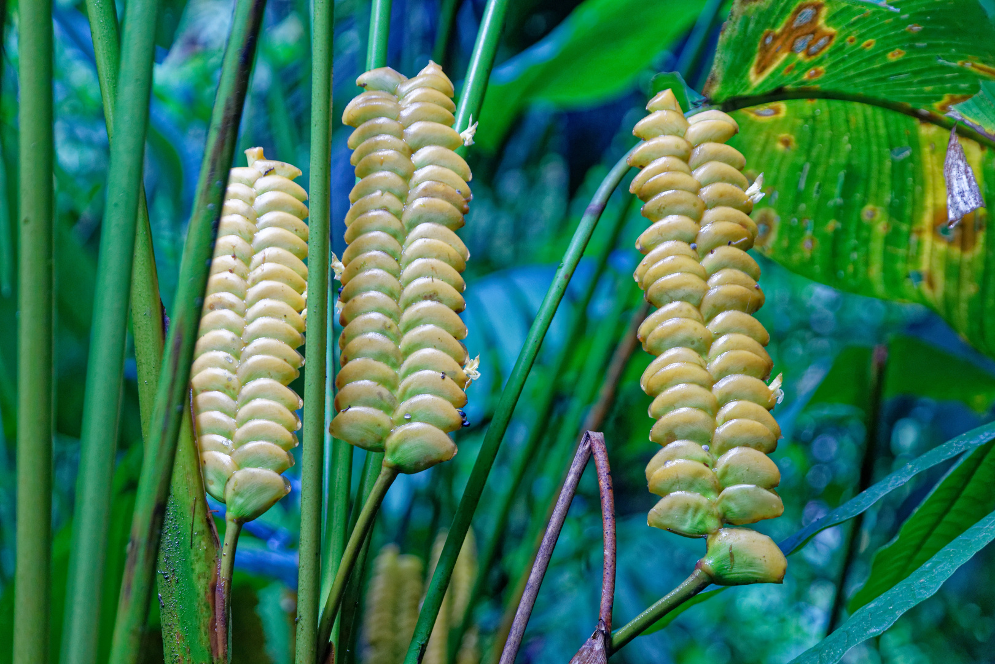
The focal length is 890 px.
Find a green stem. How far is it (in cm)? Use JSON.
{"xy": [659, 609], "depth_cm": 36.0}
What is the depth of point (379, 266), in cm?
38.2
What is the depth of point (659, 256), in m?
0.408
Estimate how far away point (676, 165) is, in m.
0.421
